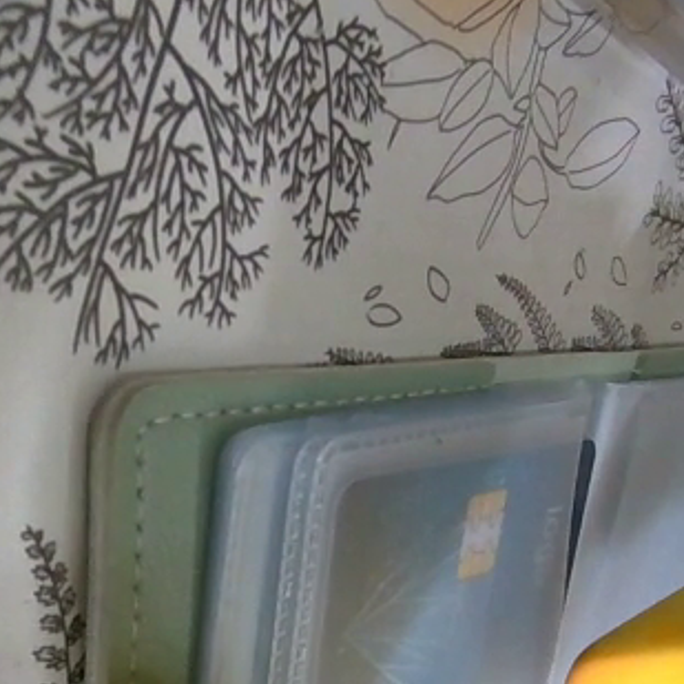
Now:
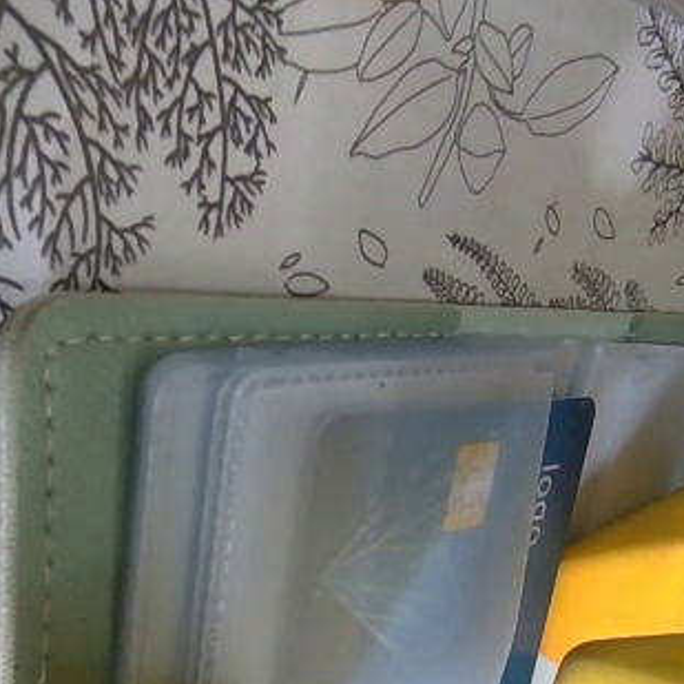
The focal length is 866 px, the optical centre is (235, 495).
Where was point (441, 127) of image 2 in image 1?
[500, 176]
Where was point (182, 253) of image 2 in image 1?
[287, 283]
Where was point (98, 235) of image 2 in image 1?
[222, 261]
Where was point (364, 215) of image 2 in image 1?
[433, 254]
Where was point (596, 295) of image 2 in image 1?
[609, 336]
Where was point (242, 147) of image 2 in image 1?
[343, 185]
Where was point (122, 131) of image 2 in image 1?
[250, 166]
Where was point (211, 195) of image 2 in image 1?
[315, 229]
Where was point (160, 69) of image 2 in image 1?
[285, 111]
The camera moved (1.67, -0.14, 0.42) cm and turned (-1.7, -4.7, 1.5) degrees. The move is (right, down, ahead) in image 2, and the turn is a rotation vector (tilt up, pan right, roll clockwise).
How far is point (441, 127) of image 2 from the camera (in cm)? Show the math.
In image 1: (500, 176)
Lens distortion: small
With the camera's turn undone = (500, 176) rotated by (1.7, 4.7, -1.5) degrees = (574, 129)
Disparity in x = 574 - 441 = 133 px
Pixels from centre = 574 - 235 = 339 px
Depth = (focal length × move right - pixels from centre × move ahead) / disparity = (866 × 1.67 - 339 × 0.42) / 133 = (1446.22 - 142.38) / 133 = 1303.84 / 133 = 9.8 cm
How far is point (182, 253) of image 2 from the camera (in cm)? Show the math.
In image 1: (287, 283)
Lens distortion: small
With the camera's turn undone = (287, 283) rotated by (1.7, 4.7, -1.5) degrees = (353, 251)
Disparity in x = 353 - 182 = 171 px
Pixels from centre = 353 - 235 = 118 px
Depth = (focal length × move right - pixels from centre × move ahead) / disparity = (866 × 1.67 - 118 × 0.42) / 171 = (1446.22 - 49.56) / 171 = 1396.66 / 171 = 8.2 cm
